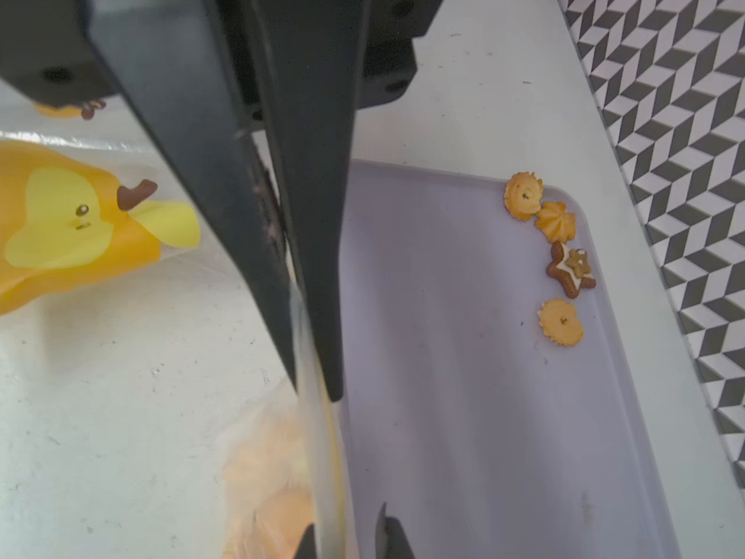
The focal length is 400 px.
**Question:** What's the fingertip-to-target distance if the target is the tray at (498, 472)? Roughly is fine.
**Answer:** ~0.27 metres.

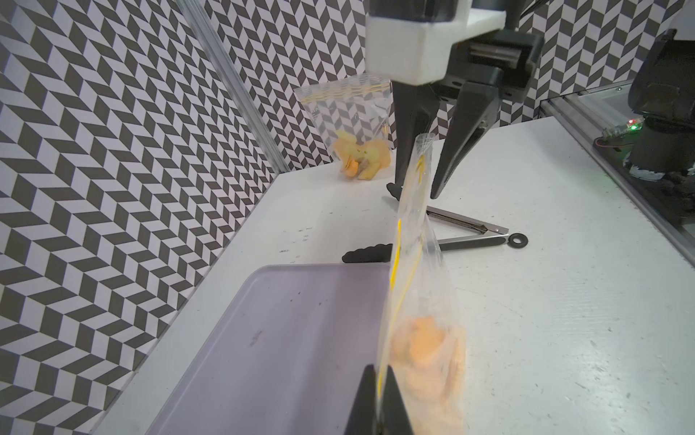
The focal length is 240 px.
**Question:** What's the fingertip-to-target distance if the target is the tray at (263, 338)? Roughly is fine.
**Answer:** ~0.29 metres.

